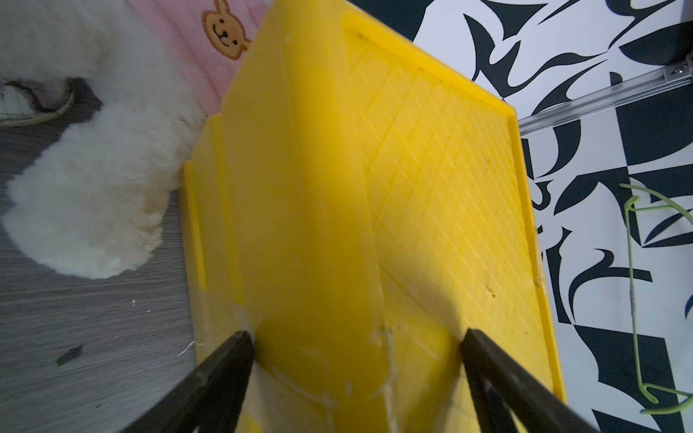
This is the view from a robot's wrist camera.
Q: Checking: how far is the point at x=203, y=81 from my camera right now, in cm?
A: Roughly 17 cm
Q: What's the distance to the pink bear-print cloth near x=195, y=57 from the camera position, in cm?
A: Roughly 17 cm
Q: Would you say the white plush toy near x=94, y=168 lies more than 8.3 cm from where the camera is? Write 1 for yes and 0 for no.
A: 1
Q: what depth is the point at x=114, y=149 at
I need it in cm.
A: Roughly 15 cm
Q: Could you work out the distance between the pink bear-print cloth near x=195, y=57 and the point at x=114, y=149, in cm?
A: Roughly 8 cm
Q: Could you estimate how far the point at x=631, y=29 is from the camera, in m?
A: Roughly 0.40 m
